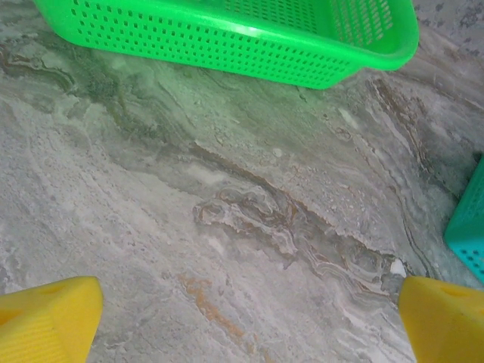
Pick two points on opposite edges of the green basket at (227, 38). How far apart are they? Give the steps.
Physical span ≈ 32.0 cm
Edge pixels: (75, 44), (417, 44)
Span in pixels = 417 - 75 = 342 px
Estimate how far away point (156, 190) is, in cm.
25.6
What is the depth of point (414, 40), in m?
0.29
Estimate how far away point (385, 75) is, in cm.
40.9
